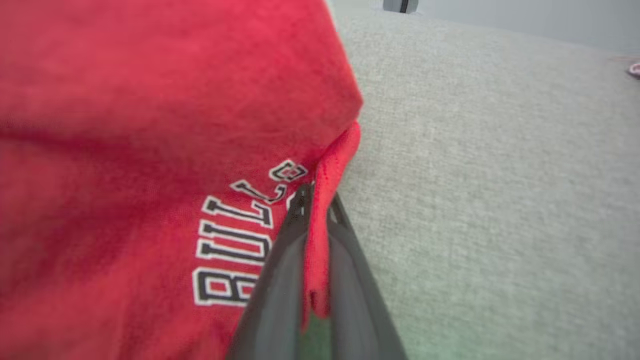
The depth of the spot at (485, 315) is 3.1 inches.
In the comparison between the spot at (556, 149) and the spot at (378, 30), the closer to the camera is the spot at (556, 149).
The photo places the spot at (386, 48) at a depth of 6.7 inches.
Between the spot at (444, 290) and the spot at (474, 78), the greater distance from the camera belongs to the spot at (474, 78).
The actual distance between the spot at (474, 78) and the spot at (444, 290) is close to 5.2 inches.
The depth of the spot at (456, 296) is 3.3 inches.
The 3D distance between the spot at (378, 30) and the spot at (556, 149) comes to 5.7 inches.
